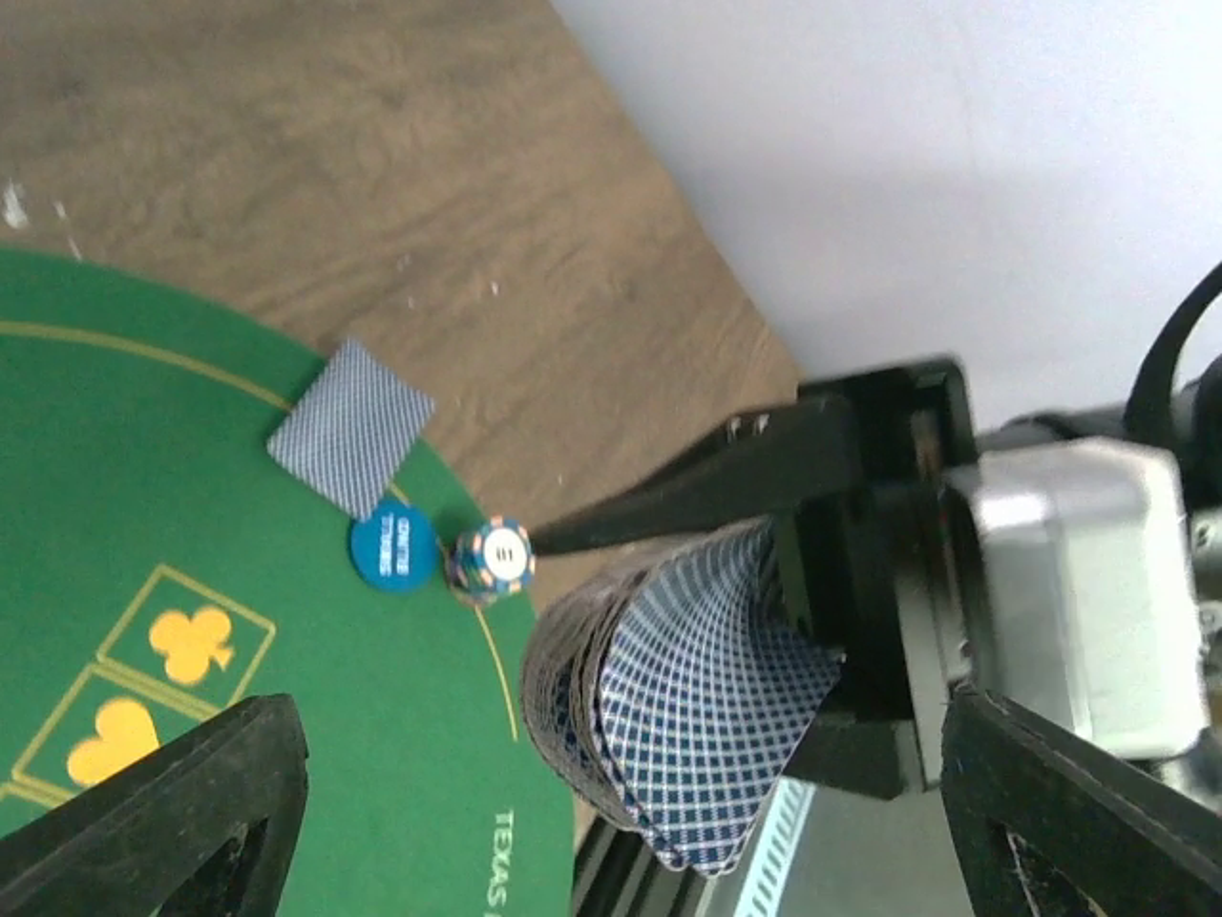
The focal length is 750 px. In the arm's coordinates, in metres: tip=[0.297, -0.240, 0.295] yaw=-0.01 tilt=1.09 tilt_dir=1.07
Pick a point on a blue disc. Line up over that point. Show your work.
Blue disc: pixel (392, 545)
Spot straight below the gripper: (131, 804)
Offset right in the picture ~ 0.089 m
Offset up in the picture ~ 0.125 m
Picture right, in the arm's axes = (cos(yaw), sin(yaw)) = (cos(-0.01), sin(-0.01)) = (1.000, -0.010)
Picture up, in the arm's axes = (-sin(yaw), cos(yaw)) = (0.010, 1.000)
Move = offset right * picture right + offset up * picture up = 0.089 * (1.000, -0.010) + 0.125 * (0.010, 1.000) = (0.090, 0.124) m
New position = tip + move = (0.297, -0.240) + (0.090, 0.124) = (0.387, -0.116) m
Length of the move = sqrt(0.090**2 + 0.124**2) = 0.153 m
Lined up already (within 0.02 m)? 0.153 >= 0.02, so no
